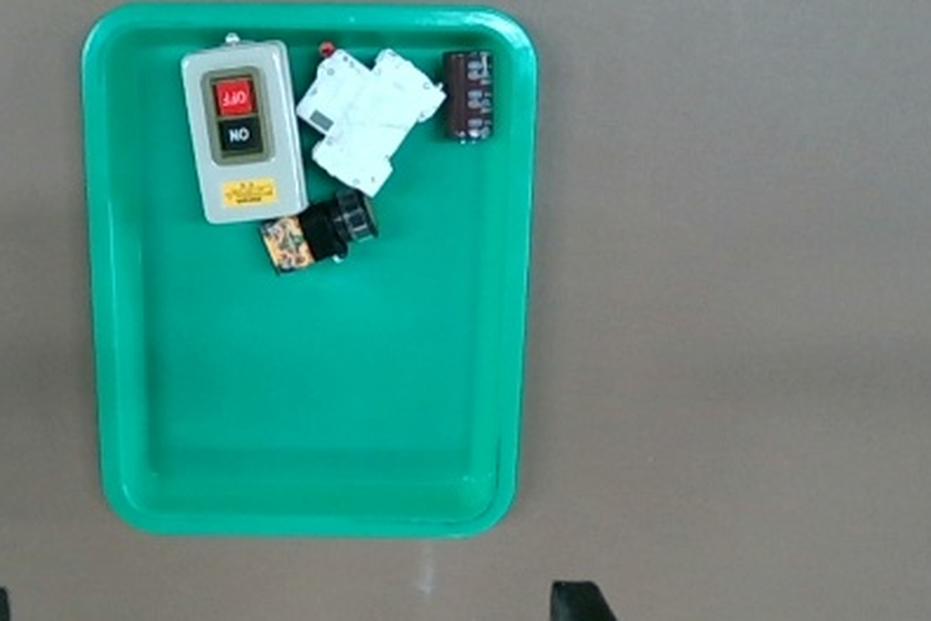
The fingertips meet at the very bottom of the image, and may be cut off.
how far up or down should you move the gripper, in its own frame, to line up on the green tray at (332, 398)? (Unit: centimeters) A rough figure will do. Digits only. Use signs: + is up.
-7
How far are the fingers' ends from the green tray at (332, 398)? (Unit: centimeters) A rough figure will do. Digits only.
43
